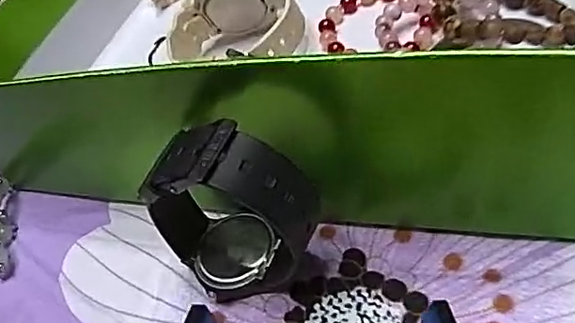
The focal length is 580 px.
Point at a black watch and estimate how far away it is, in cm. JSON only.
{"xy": [255, 250], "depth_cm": 19.4}
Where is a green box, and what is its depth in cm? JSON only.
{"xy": [458, 140], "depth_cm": 14.5}
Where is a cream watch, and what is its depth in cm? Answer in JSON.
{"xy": [234, 4], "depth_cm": 27.4}
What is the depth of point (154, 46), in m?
0.316
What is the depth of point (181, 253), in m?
0.199
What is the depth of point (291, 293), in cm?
18.7
